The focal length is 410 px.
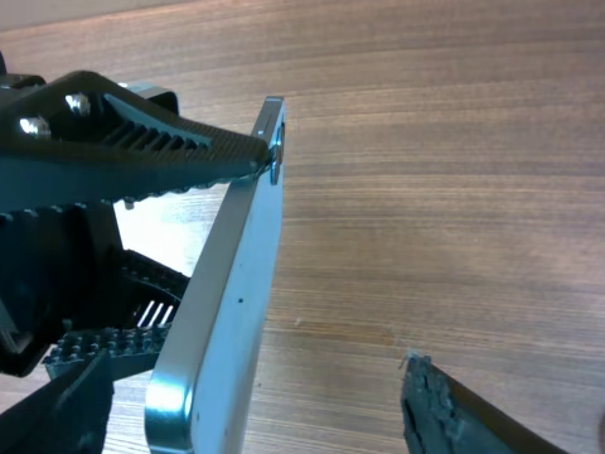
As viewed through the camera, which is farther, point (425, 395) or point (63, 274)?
point (63, 274)

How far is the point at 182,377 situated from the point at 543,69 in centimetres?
45.2

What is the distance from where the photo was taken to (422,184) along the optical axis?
0.399 m

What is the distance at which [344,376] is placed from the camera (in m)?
0.370

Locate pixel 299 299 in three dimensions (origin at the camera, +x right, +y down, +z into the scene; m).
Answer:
(-0.004, 0.069, 0.392)

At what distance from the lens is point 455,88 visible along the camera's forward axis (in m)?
0.415

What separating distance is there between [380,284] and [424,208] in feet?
0.268

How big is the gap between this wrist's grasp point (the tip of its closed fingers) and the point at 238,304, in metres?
0.017

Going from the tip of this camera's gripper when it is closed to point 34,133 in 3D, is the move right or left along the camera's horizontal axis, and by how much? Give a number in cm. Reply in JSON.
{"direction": "left", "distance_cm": 6.1}

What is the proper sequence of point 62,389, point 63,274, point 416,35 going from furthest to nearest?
point 416,35
point 63,274
point 62,389

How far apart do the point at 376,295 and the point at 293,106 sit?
0.214 metres

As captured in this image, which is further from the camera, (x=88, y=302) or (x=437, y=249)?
(x=437, y=249)

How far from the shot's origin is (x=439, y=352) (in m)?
0.364

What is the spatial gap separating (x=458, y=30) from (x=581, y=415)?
0.359m

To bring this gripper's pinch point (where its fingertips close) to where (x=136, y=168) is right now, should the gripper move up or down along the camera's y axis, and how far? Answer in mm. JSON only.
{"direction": "up", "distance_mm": 50}

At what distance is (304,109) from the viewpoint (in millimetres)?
436

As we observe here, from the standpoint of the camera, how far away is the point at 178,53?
481mm

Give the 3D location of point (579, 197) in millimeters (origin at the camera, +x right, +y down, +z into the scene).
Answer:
(235, -25, 375)

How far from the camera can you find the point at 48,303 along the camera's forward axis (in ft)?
0.478

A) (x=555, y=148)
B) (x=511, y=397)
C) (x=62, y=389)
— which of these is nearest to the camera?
(x=62, y=389)

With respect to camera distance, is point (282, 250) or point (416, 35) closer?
point (282, 250)

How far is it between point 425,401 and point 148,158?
88 millimetres

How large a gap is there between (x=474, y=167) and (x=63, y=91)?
360mm

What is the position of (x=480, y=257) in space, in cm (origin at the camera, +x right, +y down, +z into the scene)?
(15.5, 2.7, 37.6)

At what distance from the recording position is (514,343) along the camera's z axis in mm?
357

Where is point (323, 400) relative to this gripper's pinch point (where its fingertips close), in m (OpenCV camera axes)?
(0.028, 0.120, 0.274)

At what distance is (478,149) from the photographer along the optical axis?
15.66 inches
